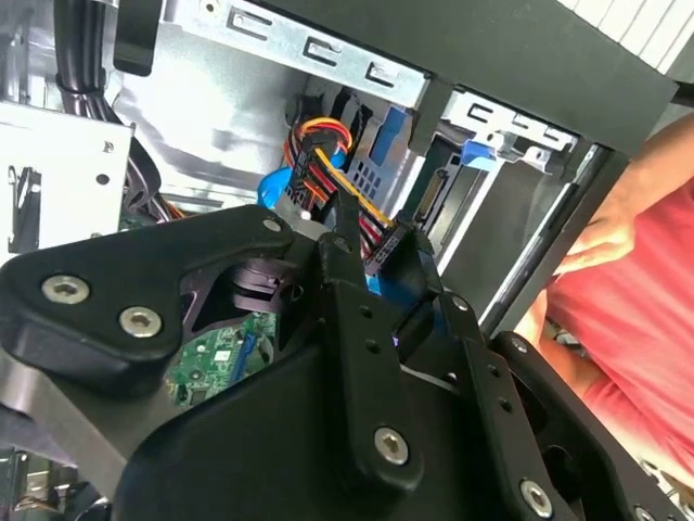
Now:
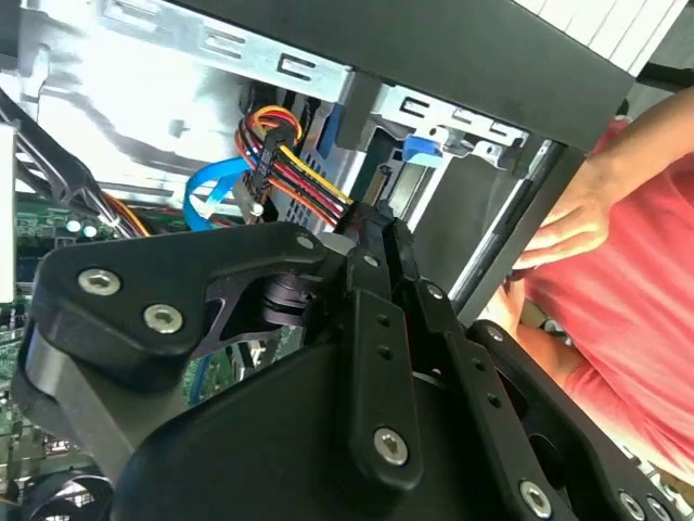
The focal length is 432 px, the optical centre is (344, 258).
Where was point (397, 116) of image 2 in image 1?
[463, 121]
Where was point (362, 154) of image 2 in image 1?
[422, 159]
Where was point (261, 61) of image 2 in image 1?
[353, 69]
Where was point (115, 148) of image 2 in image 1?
[163, 159]
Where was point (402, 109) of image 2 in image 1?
[469, 114]
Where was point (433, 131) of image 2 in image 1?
[490, 137]
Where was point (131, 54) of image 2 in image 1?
[186, 69]
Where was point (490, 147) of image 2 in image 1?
[540, 152]
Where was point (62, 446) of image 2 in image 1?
hidden
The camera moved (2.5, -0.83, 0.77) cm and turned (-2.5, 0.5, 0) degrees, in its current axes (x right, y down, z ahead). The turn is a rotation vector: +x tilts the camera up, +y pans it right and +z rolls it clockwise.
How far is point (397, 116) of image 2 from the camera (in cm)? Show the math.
In image 1: (463, 121)
Lens distortion: small
Without the rotation = (463, 121) rotated by (2.5, -0.5, 0) degrees = (461, 100)
Parallax in x = 461 - 397 = 64 px
Pixels from centre = 461 - 344 = 117 px
Depth = (focal length · move right - pixels from centre · move ahead) / parallax = (432 · 2.5 - 117 · 0.77) / 64 = (1080 - 90.09) / 64 = 989.91 / 64 = 15.5 cm
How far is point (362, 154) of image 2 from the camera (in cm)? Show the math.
In image 1: (422, 159)
Lens distortion: small
Without the rotation = (422, 159) rotated by (2.5, -0.5, 0) degrees = (419, 139)
Parallax in x = 419 - 362 = 57 px
Pixels from centre = 419 - 344 = 75 px
Depth = (focal length · move right - pixels from centre · move ahead) / parallax = (432 · 2.5 - 75 · 0.77) / 57 = (1080 - 57.75) / 57 = 1022.25 / 57 = 17.9 cm
